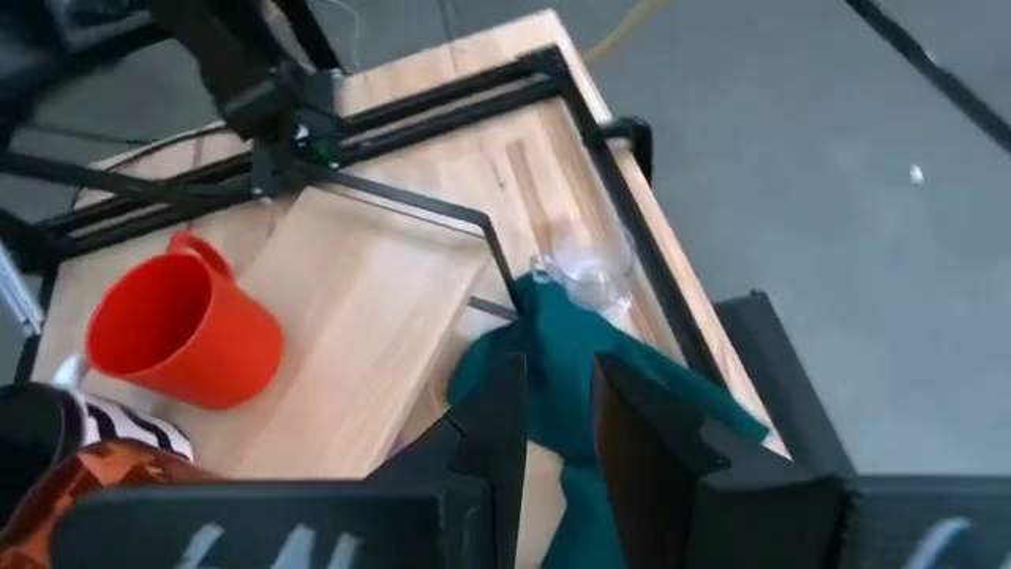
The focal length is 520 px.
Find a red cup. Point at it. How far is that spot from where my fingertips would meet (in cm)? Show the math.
Where the fingertips would meet: pixel (565, 372), depth ≈ 10.9 cm
Red cup: pixel (155, 326), depth ≈ 34.5 cm
Forward = object depth - fingertip depth = 34.5 - 10.9 = 23.6 cm
Right of the fingertips ≈ -25.5 cm
Down from the fingertips ≈ 1.0 cm
Distance = sqrt(forward^2 + right^2 + down^2) = sqrt(23.6^2 + (-25.5)^2 + 1.0^2) = 34.8 cm
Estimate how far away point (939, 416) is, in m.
1.201
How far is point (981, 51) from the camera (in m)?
1.700
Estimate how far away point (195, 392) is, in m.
0.335
